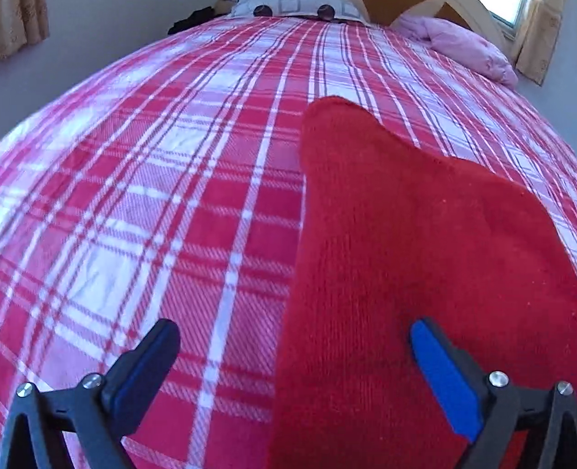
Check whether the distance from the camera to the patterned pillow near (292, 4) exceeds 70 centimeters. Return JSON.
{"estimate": true}
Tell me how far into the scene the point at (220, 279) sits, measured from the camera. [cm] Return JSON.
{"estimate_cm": 15.8}
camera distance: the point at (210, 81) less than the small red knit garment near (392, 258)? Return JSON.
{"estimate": false}
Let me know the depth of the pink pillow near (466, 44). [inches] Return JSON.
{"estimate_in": 32.4}
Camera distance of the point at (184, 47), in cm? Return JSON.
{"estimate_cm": 47.9}
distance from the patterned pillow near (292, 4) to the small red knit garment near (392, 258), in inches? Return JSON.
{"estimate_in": 47.4}
